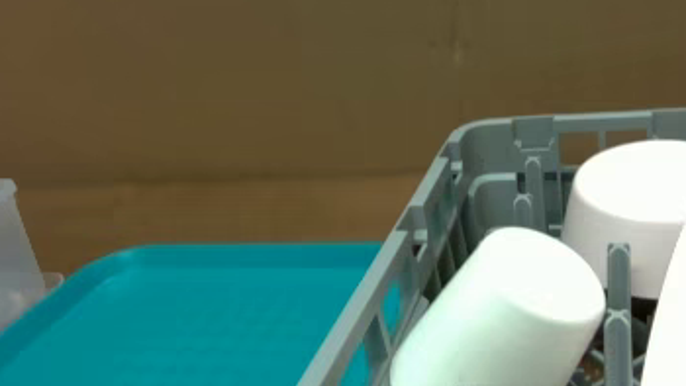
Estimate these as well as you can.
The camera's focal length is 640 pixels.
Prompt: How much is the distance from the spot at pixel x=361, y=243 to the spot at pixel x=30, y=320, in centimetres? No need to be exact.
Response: roughly 26 centimetres

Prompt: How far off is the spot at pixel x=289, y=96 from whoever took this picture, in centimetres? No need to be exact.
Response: 68 centimetres, roughly.

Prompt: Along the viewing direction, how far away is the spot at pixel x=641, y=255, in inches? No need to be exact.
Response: The depth is 12 inches.

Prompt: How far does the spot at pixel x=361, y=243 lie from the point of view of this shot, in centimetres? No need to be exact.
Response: The depth is 50 centimetres.

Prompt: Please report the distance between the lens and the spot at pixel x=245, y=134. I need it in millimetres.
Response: The spot at pixel x=245, y=134 sits about 718 millimetres away.

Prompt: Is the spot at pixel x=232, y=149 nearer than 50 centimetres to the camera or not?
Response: no

